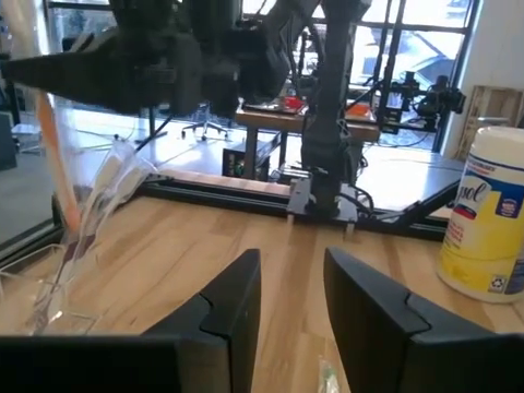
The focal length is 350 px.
How far in front of the end effector tip, along its axis, is the yellow wipes tub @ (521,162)? Use m. Format: JSON
Answer: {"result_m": 0.284}
For alignment with the yellow wipes tub, is a rightward move of the end effector required? Format: JSON
Answer: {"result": true}
